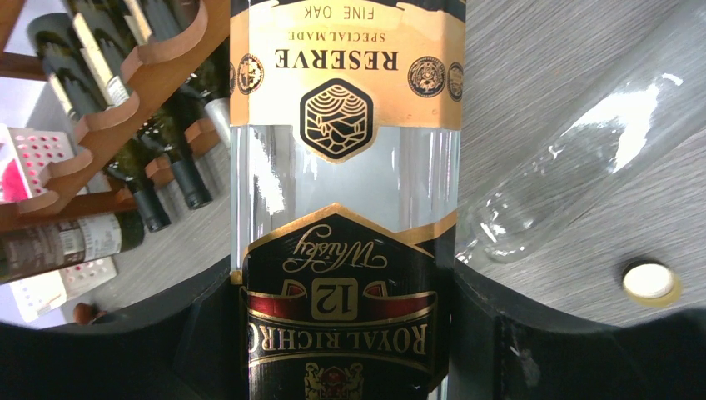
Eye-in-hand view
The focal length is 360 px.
The spot at (x=634, y=55) and the spot at (x=478, y=370): which is further from the camera? Answer: spot at (x=634, y=55)
How far does the spot at (x=334, y=374) lie from the point of view of this shot in inches? Leave out the unit. Answer: 3.6
Need depth of the spot at (x=670, y=262) from the camera. In inches, please. Leave out the unit. Answer: 9.3
